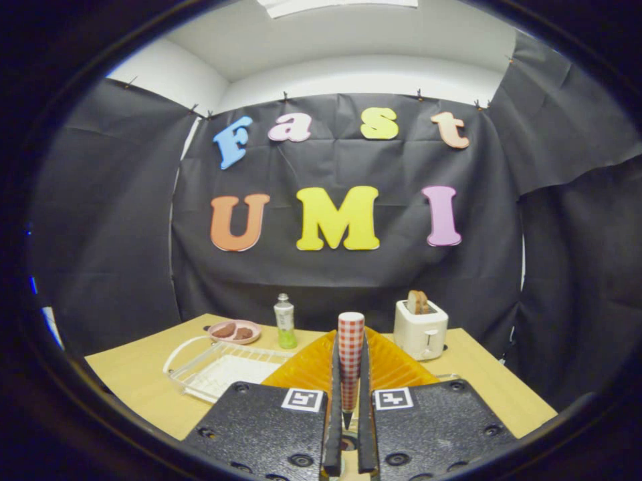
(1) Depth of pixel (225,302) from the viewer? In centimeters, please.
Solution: The range from the camera to pixel (225,302) is 93.7 centimetres.
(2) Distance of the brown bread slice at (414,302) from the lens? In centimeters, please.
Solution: Seen from the camera, the brown bread slice at (414,302) lies at a depth of 57.4 centimetres.
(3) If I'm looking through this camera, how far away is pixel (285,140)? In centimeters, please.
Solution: The depth of pixel (285,140) is 97.6 centimetres.
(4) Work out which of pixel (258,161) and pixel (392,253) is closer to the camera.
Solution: The nearer to the camera, of pixel (258,161) and pixel (392,253), is pixel (392,253).
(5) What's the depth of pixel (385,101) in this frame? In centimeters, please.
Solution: The depth of pixel (385,101) is 90.2 centimetres.
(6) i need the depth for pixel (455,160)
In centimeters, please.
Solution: Pixel (455,160) sits 79.4 centimetres from the camera.
